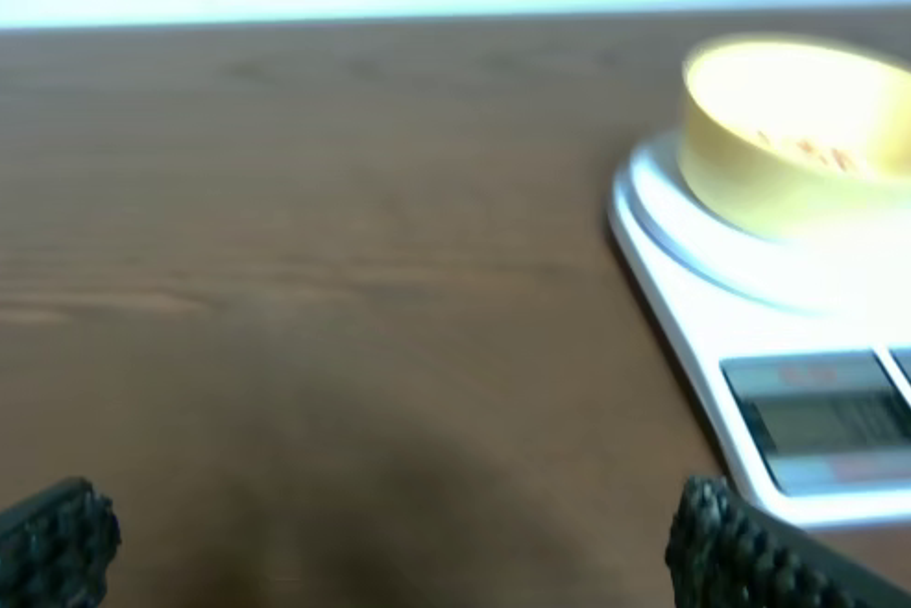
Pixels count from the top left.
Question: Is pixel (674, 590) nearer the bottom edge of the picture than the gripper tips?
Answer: yes

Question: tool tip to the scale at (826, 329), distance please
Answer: 9.2 in

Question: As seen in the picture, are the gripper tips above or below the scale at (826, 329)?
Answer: below

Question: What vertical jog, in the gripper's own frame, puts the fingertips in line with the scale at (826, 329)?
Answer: down: 1.8 in

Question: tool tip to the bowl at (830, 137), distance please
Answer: 12.8 in

